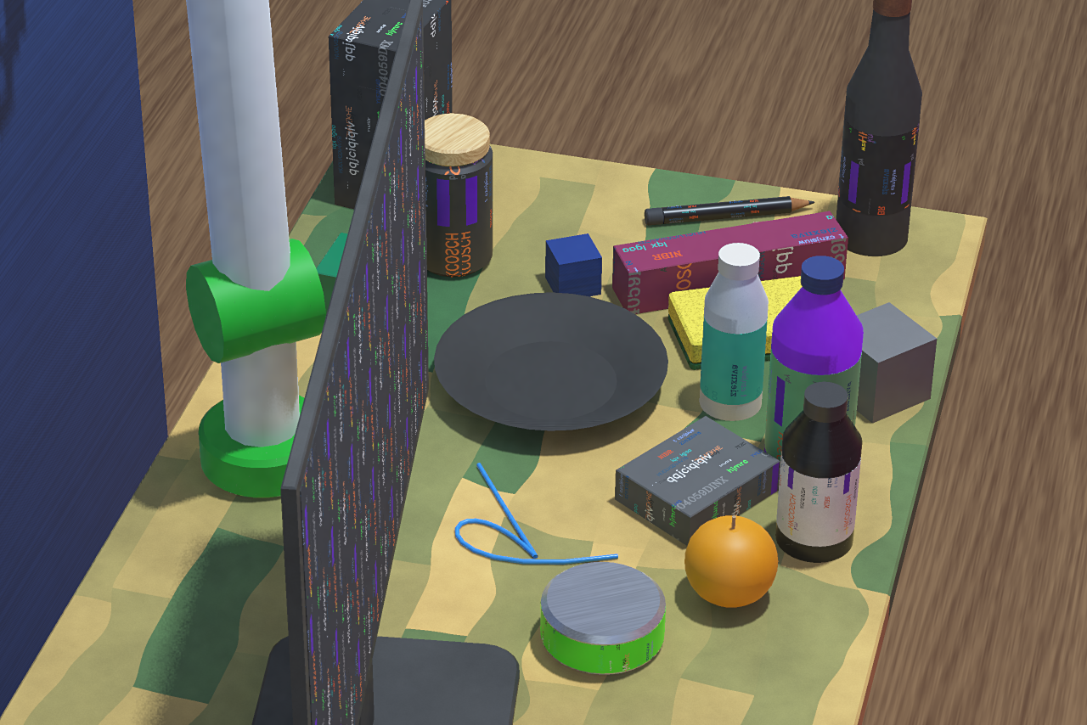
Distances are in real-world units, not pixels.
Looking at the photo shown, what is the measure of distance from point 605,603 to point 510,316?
36.9cm

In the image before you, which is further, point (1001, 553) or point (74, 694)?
point (1001, 553)

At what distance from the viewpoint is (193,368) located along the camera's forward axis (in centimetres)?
351.8

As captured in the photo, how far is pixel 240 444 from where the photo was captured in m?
2.16

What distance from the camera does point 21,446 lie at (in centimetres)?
249.1

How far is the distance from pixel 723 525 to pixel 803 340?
152 mm

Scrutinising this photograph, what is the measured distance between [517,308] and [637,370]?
11.6cm

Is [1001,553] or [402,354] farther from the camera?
[1001,553]

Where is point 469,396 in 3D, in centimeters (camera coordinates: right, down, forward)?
(-5.6, 2.6, 223.9)

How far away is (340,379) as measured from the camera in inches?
64.00

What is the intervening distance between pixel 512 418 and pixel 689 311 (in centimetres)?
18.2

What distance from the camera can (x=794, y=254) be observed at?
2.37 meters

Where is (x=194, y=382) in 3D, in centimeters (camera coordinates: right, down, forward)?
(-41.0, 2.3, 349.5)

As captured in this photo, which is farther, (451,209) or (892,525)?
(451,209)

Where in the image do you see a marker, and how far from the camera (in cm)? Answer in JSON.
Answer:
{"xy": [723, 210], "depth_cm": 245.6}

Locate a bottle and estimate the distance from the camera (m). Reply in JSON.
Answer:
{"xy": [881, 137], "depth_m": 2.356}

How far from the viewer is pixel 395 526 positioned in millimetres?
1926

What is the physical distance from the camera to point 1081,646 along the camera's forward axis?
3136 millimetres

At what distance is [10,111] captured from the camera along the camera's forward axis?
2.35 m
